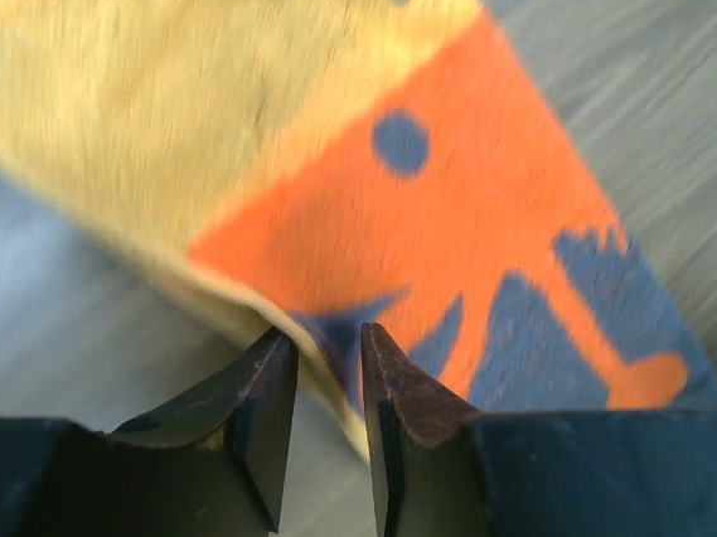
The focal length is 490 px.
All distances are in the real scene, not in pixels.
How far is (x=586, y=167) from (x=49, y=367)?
19.0cm

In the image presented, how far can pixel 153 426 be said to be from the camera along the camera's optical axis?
7.0cm

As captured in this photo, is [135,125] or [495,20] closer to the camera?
[135,125]

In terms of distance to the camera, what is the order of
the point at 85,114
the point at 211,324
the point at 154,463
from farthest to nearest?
the point at 211,324 > the point at 85,114 > the point at 154,463

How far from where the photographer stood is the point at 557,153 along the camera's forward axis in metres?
0.175

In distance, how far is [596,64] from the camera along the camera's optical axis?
0.180 meters

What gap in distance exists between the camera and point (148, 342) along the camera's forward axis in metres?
0.139

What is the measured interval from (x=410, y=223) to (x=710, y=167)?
0.151 meters

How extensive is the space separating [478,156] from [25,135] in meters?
0.128

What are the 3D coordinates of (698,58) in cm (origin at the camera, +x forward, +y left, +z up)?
(20.0, -13.6, 8.4)

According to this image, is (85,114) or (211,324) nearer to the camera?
(85,114)

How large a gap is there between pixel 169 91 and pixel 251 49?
2.4 cm

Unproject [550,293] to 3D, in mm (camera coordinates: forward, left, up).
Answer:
(186, -72, -9)

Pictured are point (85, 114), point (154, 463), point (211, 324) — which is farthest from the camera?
point (211, 324)

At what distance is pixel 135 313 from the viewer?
13.6 cm

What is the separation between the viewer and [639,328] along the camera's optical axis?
21.0cm

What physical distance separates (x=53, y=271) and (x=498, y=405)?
0.504ft

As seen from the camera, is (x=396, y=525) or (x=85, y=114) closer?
(x=396, y=525)

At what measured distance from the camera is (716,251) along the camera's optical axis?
0.229 m

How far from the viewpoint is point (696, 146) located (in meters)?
0.210

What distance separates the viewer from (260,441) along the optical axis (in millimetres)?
90

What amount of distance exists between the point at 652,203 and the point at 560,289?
6.1 centimetres

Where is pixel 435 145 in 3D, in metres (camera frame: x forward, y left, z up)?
(0.156, -0.024, 0.038)
